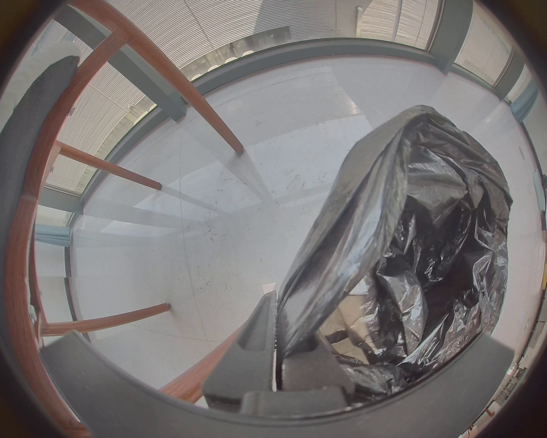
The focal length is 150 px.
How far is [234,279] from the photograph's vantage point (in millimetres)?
375

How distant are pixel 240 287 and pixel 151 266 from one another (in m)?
0.384

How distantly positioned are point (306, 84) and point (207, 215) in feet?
1.919

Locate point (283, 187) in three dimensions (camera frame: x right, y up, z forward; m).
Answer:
(0.025, 0.085, 0.387)

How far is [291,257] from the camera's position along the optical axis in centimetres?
35.4

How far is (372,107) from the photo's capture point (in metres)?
0.366

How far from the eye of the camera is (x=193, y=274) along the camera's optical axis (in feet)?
1.323

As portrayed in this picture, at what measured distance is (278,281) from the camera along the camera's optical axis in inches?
13.82

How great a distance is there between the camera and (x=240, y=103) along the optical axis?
47.7 cm

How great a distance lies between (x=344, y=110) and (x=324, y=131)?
0.120 metres

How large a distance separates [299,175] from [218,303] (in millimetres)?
421

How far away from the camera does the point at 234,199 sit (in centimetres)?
41.2

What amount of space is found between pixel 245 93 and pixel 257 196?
46.1 centimetres

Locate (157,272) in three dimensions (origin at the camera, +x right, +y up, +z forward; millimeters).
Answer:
(-420, -190, 435)

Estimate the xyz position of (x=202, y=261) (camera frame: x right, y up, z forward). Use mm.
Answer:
(-210, -124, 403)

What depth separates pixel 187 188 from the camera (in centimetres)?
46.0

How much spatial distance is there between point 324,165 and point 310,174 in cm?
4.5

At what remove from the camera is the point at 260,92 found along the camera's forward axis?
0.467 m
